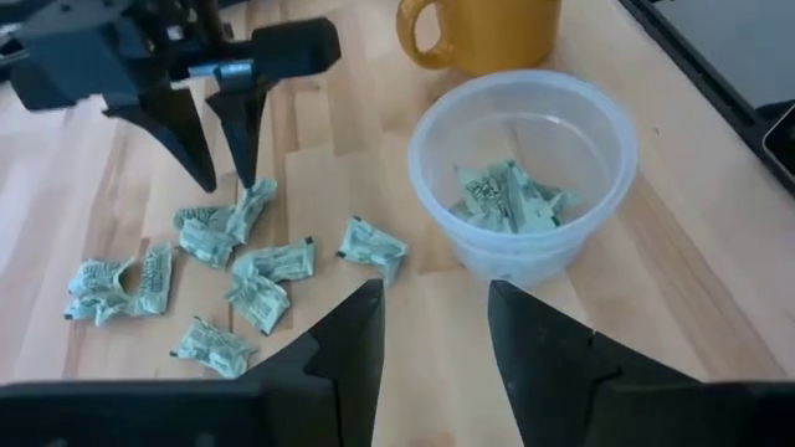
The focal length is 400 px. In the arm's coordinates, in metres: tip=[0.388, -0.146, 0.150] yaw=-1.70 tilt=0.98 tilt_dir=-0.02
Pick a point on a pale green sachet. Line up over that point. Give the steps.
Pale green sachet: pixel (214, 347)
Going straight down, the gripper lands at: (463, 406)
Error right in the image ≈ -0.155 m
Error up in the image ≈ 0.040 m
Image right, in the arm's axes = (cos(yaw), sin(yaw)) = (cos(-1.70), sin(-1.70)) = (-0.129, -0.992)
Image up, in the arm's axes = (-sin(yaw), cos(yaw)) = (0.992, -0.129)
Move = error right * image right + error up * image up = -0.155 * (-0.129, -0.992) + 0.040 * (0.992, -0.129) = (0.060, 0.149) m
New position = tip + move = (0.388, -0.146) + (0.060, 0.149) = (0.448, 0.003) m
Distance to move = sqrt(0.060^2 + 0.149^2) = 0.161 m
Lined up before the move (within 0.02 m)? 0.161 >= 0.02, so no
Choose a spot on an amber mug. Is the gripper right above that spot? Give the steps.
Amber mug: pixel (498, 32)
Going straight down, the gripper lands at: (463, 406)
Error right in the image ≈ 0.052 m
Error up in the image ≈ 0.245 m
Image right, in the arm's axes = (cos(yaw), sin(yaw)) = (cos(-1.70), sin(-1.70)) = (-0.129, -0.992)
Image up, in the arm's axes = (-sin(yaw), cos(yaw)) = (0.992, -0.129)
Move = error right * image right + error up * image up = 0.052 * (-0.129, -0.992) + 0.245 * (0.992, -0.129) = (0.236, -0.083) m
New position = tip + move = (0.388, -0.146) + (0.236, -0.083) = (0.624, -0.229) m
Distance to move = sqrt(0.236^2 + (-0.083)^2) = 0.250 m
Lined up (within 0.02 m)? 0.250 >= 0.02, so no
